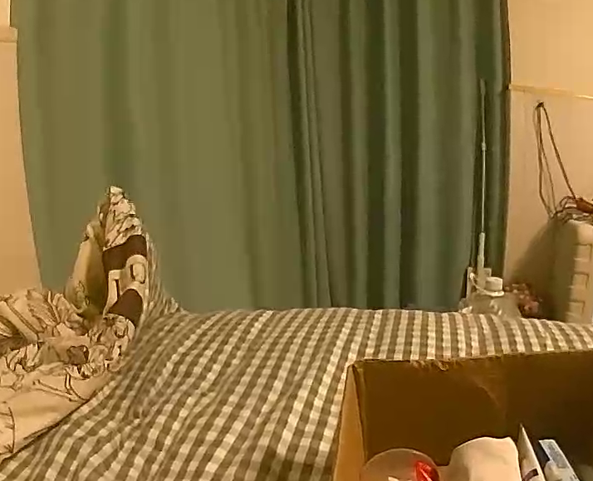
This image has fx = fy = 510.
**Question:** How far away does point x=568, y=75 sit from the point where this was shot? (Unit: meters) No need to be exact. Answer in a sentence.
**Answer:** The camera is separated from point x=568, y=75 by 1.9 metres.

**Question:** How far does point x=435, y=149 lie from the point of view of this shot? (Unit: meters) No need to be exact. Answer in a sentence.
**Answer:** From the lens, point x=435, y=149 is about 2.2 metres away.

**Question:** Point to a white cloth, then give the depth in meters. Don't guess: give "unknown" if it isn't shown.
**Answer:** x=487, y=476, 0.3 metres

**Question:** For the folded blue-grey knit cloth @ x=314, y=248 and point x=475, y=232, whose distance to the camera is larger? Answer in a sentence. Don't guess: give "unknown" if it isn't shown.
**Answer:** unknown

